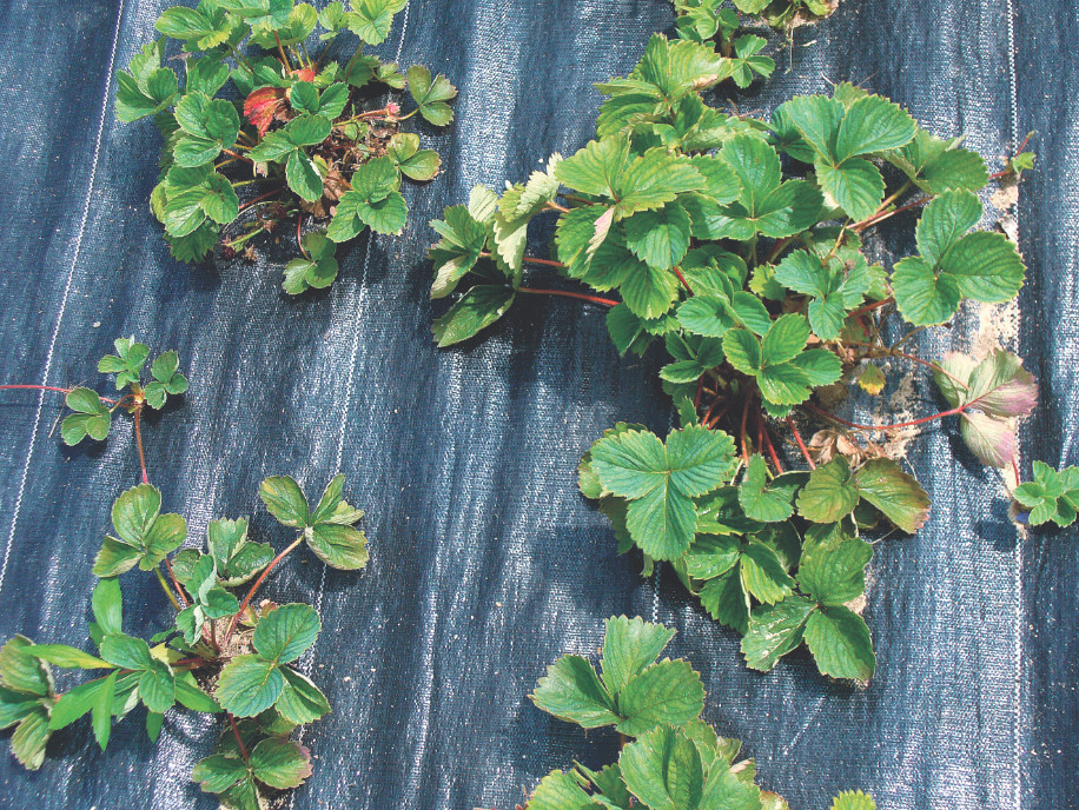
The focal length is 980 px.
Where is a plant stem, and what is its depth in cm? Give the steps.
Position in the image: (889, 426)
Edge pixels: (806, 406), (977, 400)
Apparent size = √((977 - 806)² + (406 - 400)²) = 171 px
Actual size ≈ 15.2 cm
Depth = focal length · actual size / apparent size = 980 · 15.2 / 171 = 87.1 cm
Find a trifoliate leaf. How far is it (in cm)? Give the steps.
Position in the image: (663, 482)
Edge pixels: (628, 525), (708, 430)
Apparent size = √((708 - 628)² + (525 - 430)²) = 124 px
Actual size ≈ 10.1 cm
Depth = focal length · actual size / apparent size = 980 · 10.1 / 124 = 79.8 cm
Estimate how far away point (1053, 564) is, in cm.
83.5
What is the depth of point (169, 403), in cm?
94.7
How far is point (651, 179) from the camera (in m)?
0.790
